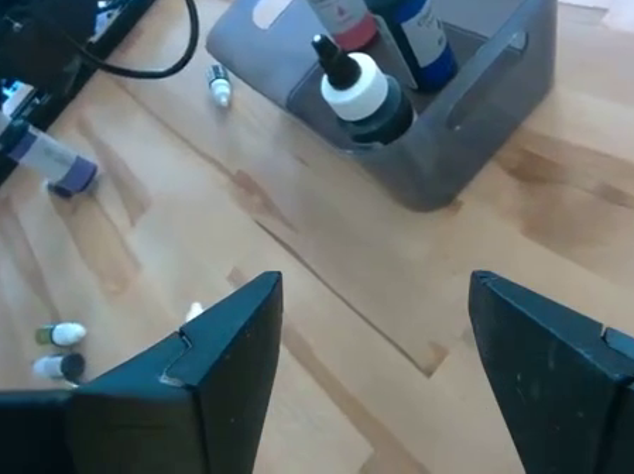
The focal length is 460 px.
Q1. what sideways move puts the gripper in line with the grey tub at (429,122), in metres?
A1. 0.027m to the right.

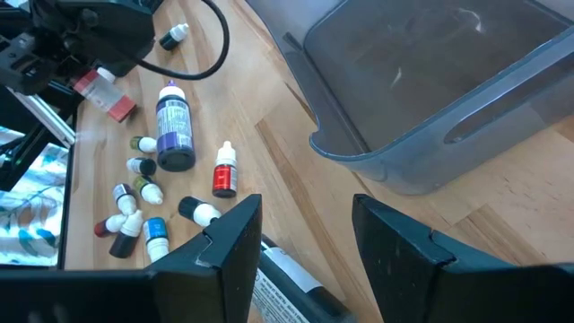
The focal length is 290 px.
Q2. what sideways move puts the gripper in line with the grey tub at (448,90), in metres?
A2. 0.085m to the right.

